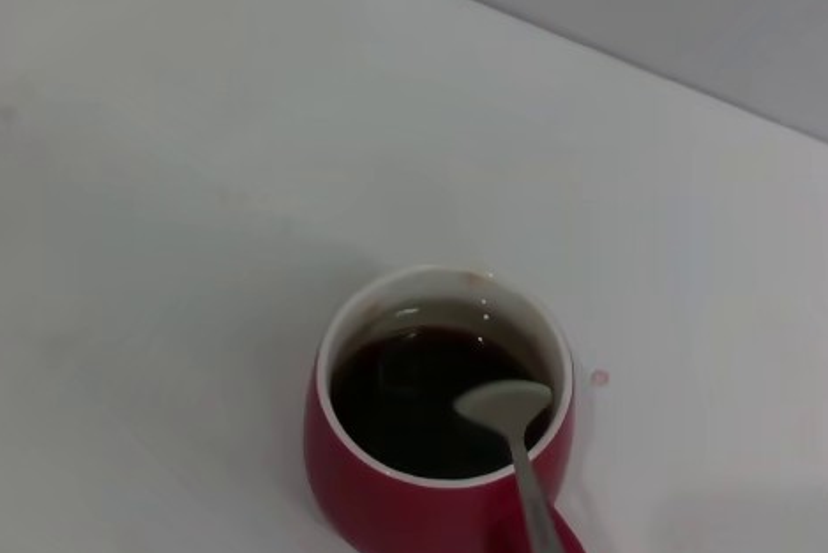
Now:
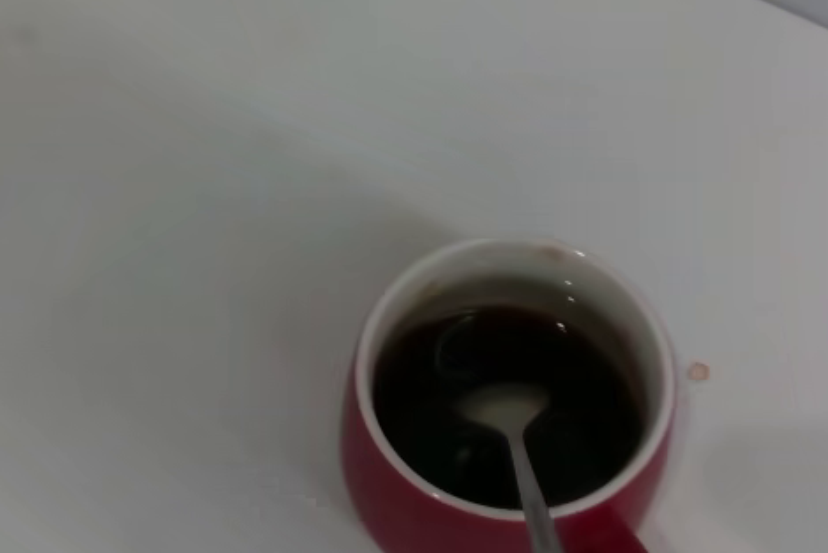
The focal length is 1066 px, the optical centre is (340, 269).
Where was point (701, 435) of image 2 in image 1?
[603, 431]
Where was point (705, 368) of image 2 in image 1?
[605, 374]
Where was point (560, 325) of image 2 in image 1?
[480, 339]
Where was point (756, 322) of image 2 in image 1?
[646, 337]
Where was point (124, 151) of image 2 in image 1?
[108, 206]
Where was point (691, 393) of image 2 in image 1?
[594, 395]
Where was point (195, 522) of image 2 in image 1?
[180, 518]
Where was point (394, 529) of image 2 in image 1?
[350, 506]
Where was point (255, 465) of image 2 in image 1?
[230, 469]
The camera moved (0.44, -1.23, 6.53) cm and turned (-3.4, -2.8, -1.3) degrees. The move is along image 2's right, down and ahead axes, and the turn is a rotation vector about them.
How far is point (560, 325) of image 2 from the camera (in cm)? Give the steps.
Same point in image 1: (480, 339)
Lens distortion: small
Corrected for the turn = (480, 339) rotated by (3.4, 2.8, 1.3) degrees = (532, 280)
Parallax in y = 280 - 325 = -45 px
Pixels from centre = 280 - 269 = 11 px
Depth = (focal length · move down - pixels from centre · move ahead) / parallax = (1066 · (-1.23) - 11 · 6.53) / (-45) = (-1311.18 - 71.83) / (-45) = -1383.01 / (-45) = 30.7 cm
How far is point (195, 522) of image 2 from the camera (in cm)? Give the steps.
Same point in image 1: (180, 518)
Lens distortion: small
Corrected for the turn = (180, 518) rotated by (3.4, 2.8, 1.3) degrees = (230, 448)
Parallax in y = 448 - 522 = -74 px
Pixels from centre = 448 - 269 = 179 px
Depth = (focal length · move down - pixels from centre · move ahead) / parallax = (1066 · (-1.23) - 179 · 6.53) / (-74) = (-1311.18 - 1168.87) / (-74) = -2480.05 / (-74) = 33.5 cm
